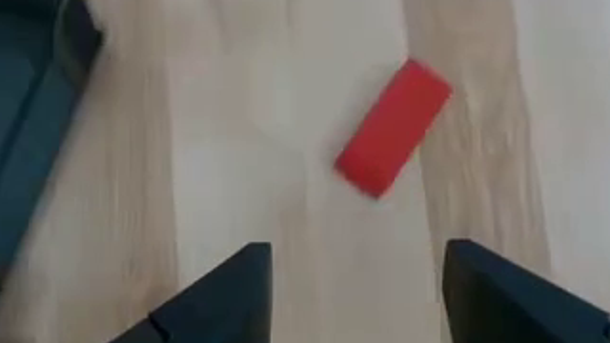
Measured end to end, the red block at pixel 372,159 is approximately 5.1cm.
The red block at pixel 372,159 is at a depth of 21.2cm.
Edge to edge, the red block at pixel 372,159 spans 2.0cm.
